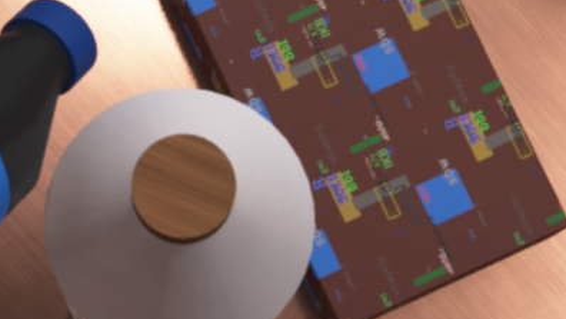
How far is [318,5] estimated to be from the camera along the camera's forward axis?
840 millimetres

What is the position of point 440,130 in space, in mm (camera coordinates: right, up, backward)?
(66, 12, -835)

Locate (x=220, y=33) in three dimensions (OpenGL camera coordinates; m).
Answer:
(-0.026, 0.053, -0.835)

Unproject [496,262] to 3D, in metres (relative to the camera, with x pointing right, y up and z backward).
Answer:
(0.093, -0.045, -0.867)

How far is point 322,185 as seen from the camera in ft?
2.715

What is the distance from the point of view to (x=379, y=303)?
32.33 inches

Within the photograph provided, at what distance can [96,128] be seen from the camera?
0.629 m

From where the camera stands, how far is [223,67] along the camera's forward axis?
0.833 m

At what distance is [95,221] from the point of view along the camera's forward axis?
60.0cm

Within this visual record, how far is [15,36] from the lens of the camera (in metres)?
0.617

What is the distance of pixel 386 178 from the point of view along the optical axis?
83.0 cm

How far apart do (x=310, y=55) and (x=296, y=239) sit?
22.3 centimetres

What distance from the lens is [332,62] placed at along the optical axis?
0.836 m
